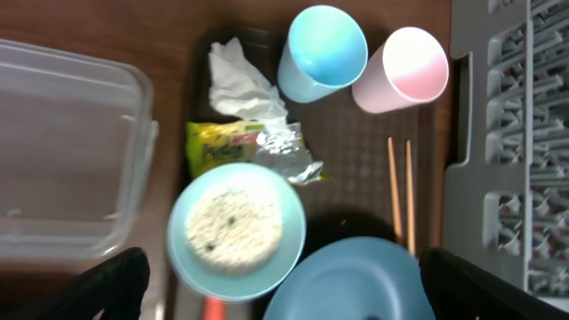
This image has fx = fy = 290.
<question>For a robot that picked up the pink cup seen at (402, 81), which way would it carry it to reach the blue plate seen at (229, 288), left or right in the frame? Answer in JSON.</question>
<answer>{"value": "left"}</answer>
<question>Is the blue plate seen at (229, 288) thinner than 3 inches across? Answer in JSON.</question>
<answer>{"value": false}</answer>
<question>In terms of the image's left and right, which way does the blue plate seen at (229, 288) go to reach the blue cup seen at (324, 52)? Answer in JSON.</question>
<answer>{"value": "right"}</answer>
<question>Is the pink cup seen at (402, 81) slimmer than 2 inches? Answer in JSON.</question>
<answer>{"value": false}</answer>
